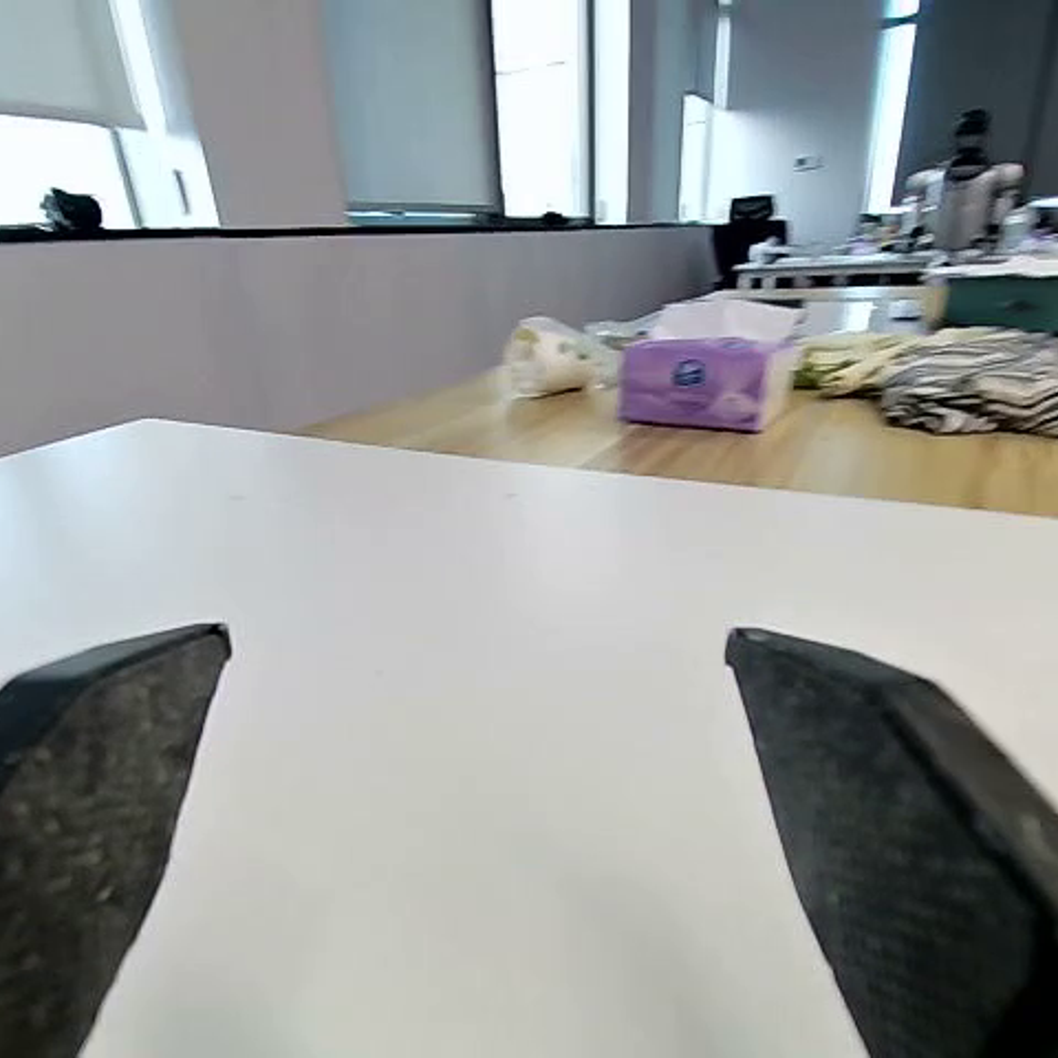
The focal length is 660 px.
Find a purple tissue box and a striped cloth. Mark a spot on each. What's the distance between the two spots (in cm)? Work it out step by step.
Purple tissue box: at (717, 384), depth ≈ 53.1 cm
Striped cloth: at (1026, 384), depth ≈ 49.1 cm
Offset in the image plane ≈ 21.3 cm
Depth offset = 53.1 - 49.1 = 4.0 cm
Straight-line distance = √(offset in the image plane² + depth offset²) = √(21.3² + 4.0²) = 21.7 cm
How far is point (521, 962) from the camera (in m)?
0.14
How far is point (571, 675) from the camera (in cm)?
22.5
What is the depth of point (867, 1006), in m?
0.07
